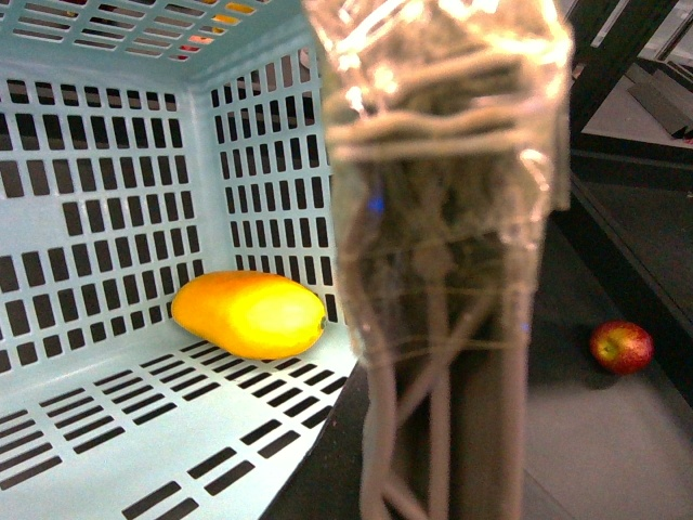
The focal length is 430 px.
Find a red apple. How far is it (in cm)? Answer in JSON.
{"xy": [619, 347], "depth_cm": 66.3}
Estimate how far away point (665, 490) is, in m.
0.557
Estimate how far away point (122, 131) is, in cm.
30.5
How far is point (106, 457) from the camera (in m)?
0.226
